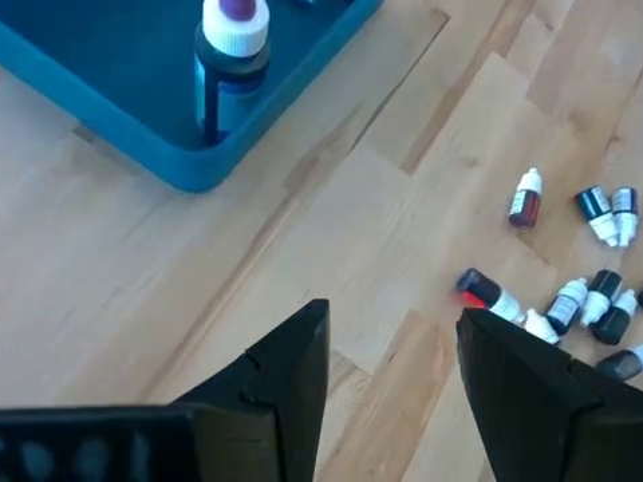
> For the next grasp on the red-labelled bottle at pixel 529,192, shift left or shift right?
Right
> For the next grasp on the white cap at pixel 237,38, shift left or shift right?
Left
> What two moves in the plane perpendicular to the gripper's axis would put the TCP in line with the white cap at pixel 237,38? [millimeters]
62 mm left, 76 mm up
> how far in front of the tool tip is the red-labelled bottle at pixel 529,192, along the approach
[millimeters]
208 mm
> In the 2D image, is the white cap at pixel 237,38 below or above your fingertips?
Above
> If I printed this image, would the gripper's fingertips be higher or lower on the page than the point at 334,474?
Higher
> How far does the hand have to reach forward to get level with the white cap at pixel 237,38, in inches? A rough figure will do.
4 in
